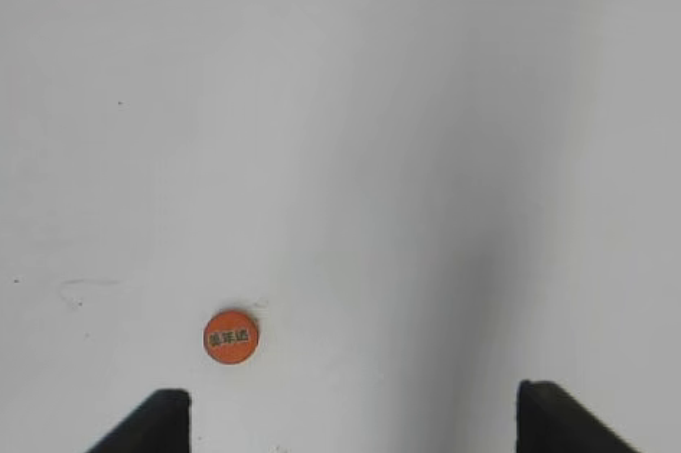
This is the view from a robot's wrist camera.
Q: open gripper how much for the orange cap, in cm?
A: approximately 3.0 centimetres
Q: Camera-to-orange cap range, in cm?
A: approximately 38.5 centimetres
